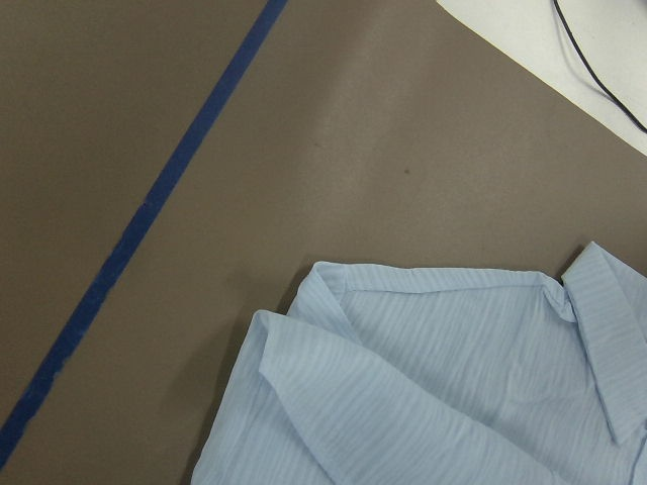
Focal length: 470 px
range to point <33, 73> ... 24 centimetres
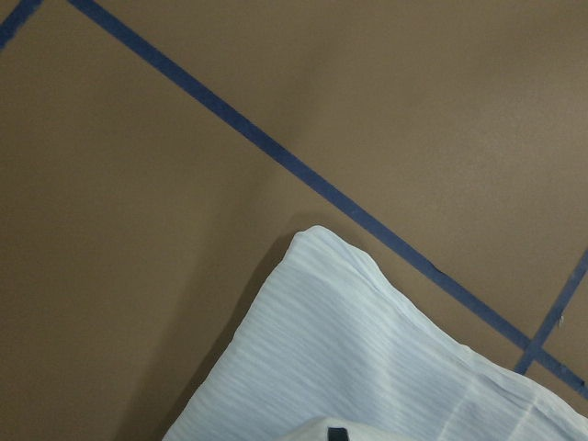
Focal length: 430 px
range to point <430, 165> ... 29 centimetres
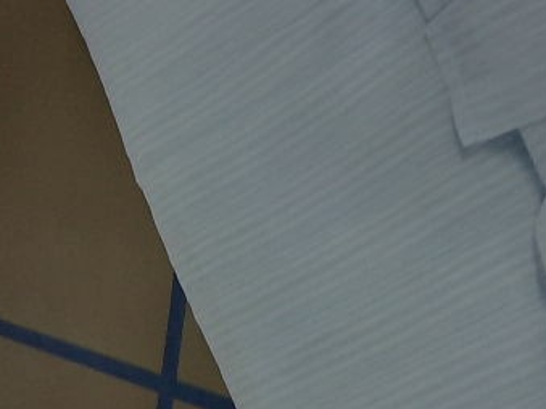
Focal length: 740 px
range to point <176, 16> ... 38 centimetres
